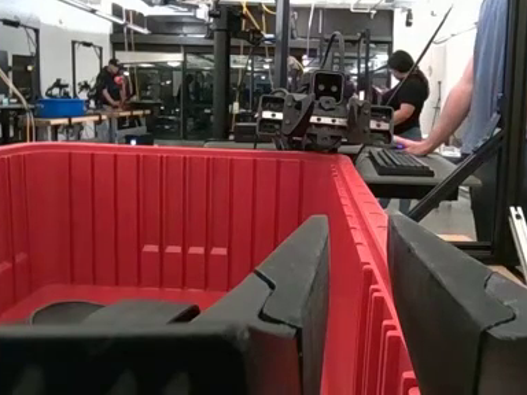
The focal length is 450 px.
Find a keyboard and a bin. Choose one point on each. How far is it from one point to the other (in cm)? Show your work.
Keyboard: at (395, 162), depth ≈ 142.9 cm
Bin: at (17, 228), depth ≈ 57.0 cm
Gap across the image ≈ 65.4 cm
Depth gap = 142.9 - 57.0 = 85.9 cm
Straight-line distance = √(gap across the image² + depth gap²) = √(65.4² + 85.9²) = 108.0 cm
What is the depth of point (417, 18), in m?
6.369
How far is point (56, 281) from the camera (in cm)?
63.3
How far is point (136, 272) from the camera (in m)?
0.640
